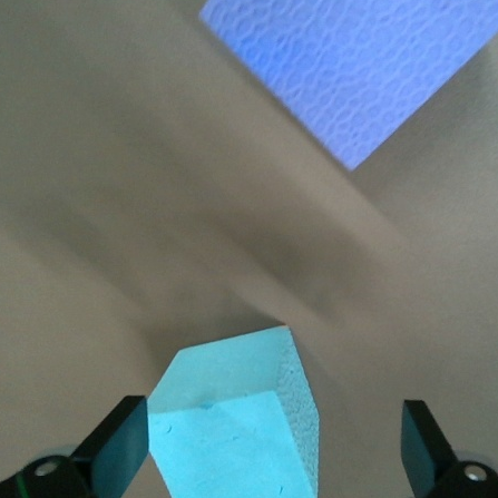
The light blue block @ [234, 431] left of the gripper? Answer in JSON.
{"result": true}
